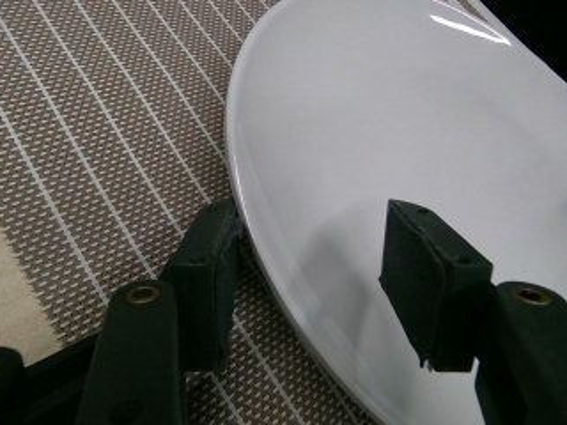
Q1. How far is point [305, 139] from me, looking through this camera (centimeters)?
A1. 11 cm

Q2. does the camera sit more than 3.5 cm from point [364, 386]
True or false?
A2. true

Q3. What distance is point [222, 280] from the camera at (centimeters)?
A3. 7 cm

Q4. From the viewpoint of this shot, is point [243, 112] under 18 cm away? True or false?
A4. true

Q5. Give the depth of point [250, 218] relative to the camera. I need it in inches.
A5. 3 in

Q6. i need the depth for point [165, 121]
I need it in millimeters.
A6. 126 mm

